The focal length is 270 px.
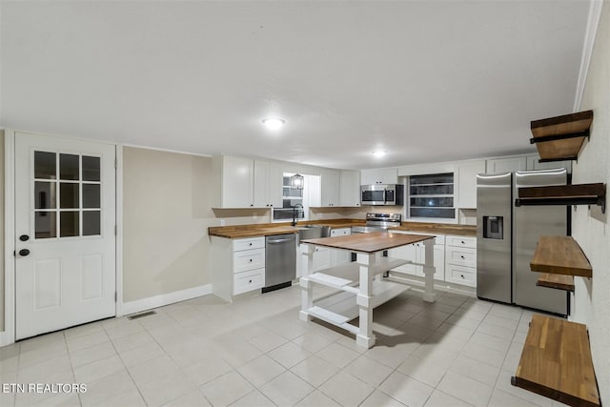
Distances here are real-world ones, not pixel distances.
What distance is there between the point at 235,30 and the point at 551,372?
6.29ft

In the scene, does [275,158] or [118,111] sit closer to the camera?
[118,111]

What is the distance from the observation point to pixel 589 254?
4.39 feet

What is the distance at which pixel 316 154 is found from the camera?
4.35m

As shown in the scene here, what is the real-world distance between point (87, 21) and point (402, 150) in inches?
141

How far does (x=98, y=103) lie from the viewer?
2.08 meters

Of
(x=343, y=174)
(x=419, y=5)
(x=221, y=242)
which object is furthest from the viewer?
(x=343, y=174)

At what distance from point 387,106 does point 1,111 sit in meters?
3.19

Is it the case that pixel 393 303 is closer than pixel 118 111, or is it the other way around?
pixel 118 111

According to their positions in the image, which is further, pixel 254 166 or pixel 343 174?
pixel 343 174

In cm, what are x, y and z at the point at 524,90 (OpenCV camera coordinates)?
(149, -77, 185)

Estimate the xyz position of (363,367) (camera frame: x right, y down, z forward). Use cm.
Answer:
(51, 144, 238)

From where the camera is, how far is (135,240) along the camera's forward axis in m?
3.65

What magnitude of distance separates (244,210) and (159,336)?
2.37m

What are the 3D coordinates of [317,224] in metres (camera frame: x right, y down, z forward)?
(0.28, 0.46, 6.01)

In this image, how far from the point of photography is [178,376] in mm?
2256

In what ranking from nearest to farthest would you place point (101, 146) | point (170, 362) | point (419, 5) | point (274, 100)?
point (419, 5) < point (274, 100) < point (170, 362) < point (101, 146)

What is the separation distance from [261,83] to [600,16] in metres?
1.58

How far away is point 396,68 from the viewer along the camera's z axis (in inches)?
61.0

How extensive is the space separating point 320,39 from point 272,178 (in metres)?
3.73

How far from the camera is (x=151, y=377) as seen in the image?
7.37ft

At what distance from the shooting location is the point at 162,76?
5.37ft

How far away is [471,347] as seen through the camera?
2.72 metres
